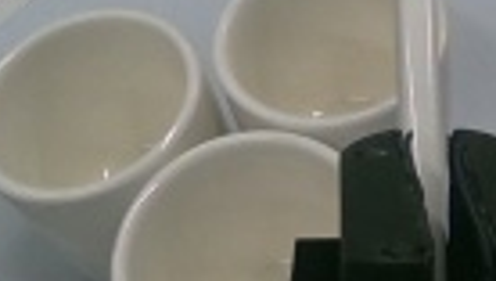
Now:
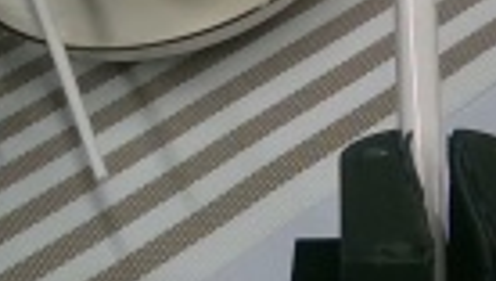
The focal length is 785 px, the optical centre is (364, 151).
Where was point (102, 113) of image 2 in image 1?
out of view
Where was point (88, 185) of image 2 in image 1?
out of view
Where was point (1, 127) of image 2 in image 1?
out of view
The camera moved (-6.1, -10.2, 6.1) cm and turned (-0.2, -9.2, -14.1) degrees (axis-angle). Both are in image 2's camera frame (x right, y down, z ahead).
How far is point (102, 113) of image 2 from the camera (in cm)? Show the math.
Match in image 1: out of view, so can't triangulate
Estimated depth ≈ 31.5 cm
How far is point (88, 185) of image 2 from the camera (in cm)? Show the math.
Match in image 1: out of view, so can't triangulate
Estimated depth ≈ 29.6 cm
